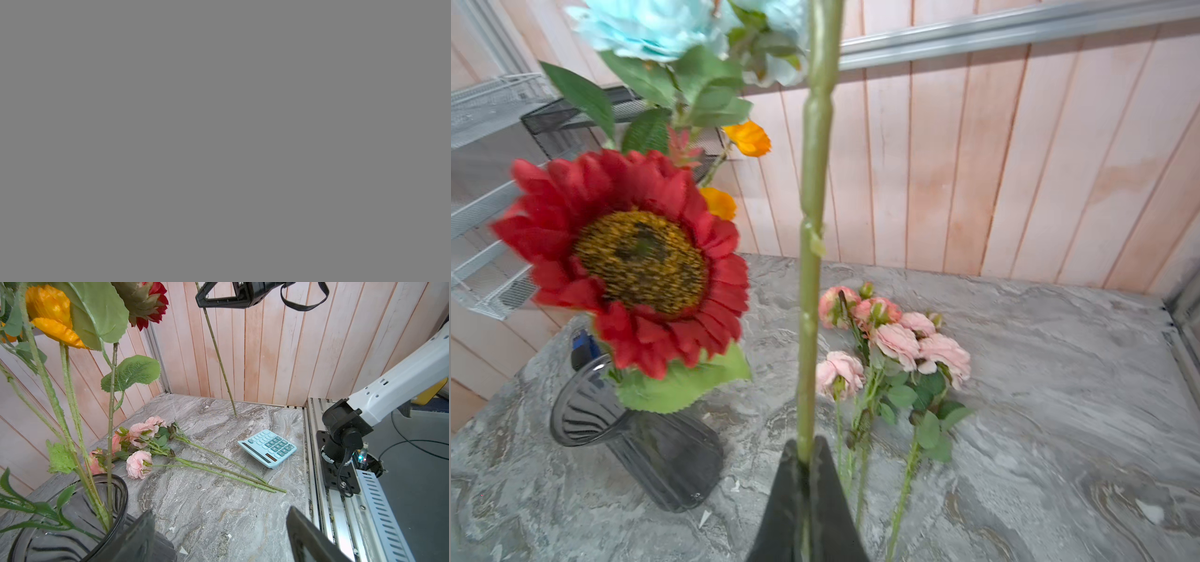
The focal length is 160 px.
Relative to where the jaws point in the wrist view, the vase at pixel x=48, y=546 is 76 mm down.
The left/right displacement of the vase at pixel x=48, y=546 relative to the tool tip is 165 mm left.
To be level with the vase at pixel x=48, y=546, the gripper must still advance 22 mm.
